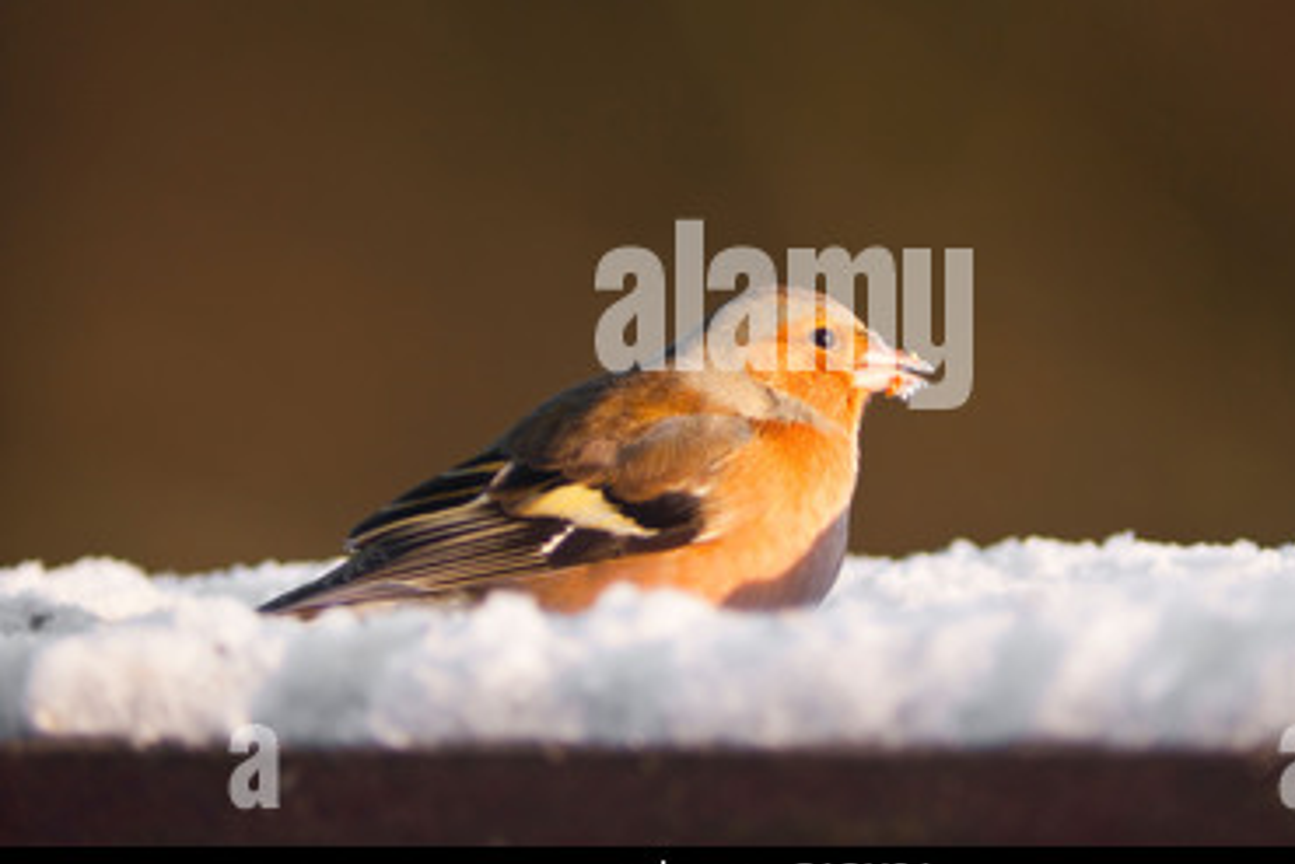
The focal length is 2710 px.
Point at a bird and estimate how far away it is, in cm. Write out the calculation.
Position in the image: (652, 477)
Edge pixels: (260, 610), (932, 372)
Size in the image = sqrt((932 - 260)^2 + (610 - 372)^2) = 713 px
Physical size: about 14.2 cm
Depth = focal length * physical size / size in the image = 2710 * 14.2 / 713 = 54.0 cm
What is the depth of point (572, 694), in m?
0.36
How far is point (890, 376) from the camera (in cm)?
58.3
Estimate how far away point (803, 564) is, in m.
0.53
